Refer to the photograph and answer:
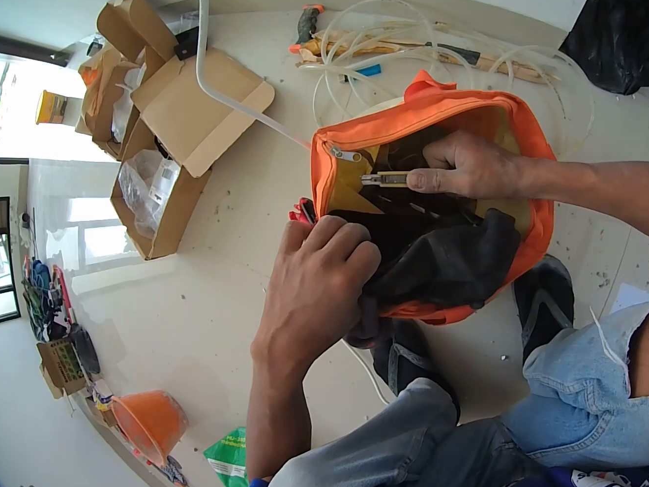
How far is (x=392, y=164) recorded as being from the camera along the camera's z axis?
466 millimetres

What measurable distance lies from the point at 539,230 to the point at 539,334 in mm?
238

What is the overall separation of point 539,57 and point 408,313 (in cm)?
50.1

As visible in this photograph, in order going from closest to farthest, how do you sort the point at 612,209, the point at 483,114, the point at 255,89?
the point at 612,209 → the point at 483,114 → the point at 255,89

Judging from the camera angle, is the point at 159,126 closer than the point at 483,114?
No

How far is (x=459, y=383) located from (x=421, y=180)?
43.9 centimetres

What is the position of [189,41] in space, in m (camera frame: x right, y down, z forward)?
(-0.370, -0.489, 0.588)

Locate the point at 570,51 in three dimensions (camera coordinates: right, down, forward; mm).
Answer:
(406, -326, 306)

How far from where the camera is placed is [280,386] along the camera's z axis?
0.824 feet

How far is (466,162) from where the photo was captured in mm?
257

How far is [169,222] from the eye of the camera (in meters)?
0.630

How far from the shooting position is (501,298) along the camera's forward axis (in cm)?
45.5

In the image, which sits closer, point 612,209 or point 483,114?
point 612,209

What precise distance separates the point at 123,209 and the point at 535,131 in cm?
87.9

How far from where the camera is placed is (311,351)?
244 mm

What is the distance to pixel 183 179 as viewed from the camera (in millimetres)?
581

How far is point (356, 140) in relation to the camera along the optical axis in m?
0.274

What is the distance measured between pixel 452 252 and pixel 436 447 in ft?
0.920

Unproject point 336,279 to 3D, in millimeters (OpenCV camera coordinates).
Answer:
(9, 27, 230)

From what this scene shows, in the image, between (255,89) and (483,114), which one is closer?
(483,114)

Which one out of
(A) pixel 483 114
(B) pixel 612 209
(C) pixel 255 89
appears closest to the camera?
(B) pixel 612 209

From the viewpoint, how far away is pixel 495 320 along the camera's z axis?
0.466 meters

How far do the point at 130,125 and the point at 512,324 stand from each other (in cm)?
99.1
